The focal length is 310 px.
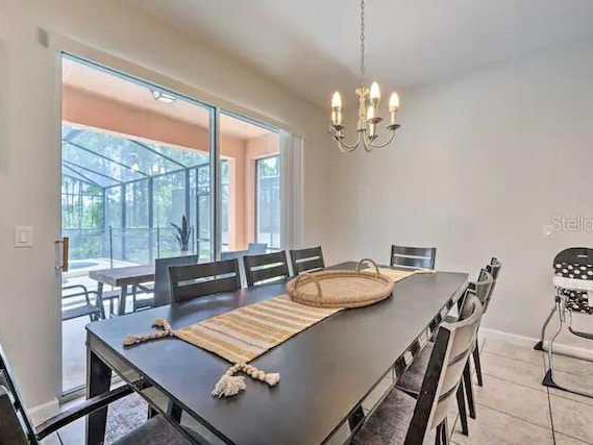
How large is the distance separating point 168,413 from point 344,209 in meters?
3.48

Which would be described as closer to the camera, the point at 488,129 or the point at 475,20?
the point at 475,20

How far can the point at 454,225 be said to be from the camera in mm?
3248

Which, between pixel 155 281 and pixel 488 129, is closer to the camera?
pixel 155 281

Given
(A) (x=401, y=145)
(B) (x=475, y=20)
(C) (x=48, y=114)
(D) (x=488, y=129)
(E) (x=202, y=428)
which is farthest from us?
(A) (x=401, y=145)

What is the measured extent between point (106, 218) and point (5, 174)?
0.74m

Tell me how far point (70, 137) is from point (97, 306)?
1.29 metres

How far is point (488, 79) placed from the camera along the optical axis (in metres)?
3.04

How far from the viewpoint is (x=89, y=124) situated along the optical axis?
2479mm

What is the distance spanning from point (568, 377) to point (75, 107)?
4.18 metres

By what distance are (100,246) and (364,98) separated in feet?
7.27

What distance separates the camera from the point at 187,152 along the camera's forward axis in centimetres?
300

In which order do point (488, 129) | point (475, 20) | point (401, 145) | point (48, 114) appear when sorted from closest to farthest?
1. point (48, 114)
2. point (475, 20)
3. point (488, 129)
4. point (401, 145)

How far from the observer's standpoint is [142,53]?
7.41ft

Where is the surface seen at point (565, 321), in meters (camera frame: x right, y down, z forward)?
(2.31, 0.85, 2.60)

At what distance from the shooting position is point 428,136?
342 centimetres

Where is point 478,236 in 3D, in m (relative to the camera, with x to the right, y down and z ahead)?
(1.85, 0.14, 3.10)

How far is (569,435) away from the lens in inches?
65.5

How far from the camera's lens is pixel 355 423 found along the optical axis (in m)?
1.20

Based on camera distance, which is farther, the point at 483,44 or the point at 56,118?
the point at 483,44

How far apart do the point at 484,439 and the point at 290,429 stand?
5.28ft

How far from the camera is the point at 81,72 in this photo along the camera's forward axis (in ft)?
7.27

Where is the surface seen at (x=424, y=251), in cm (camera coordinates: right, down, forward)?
(112, 26, 268)
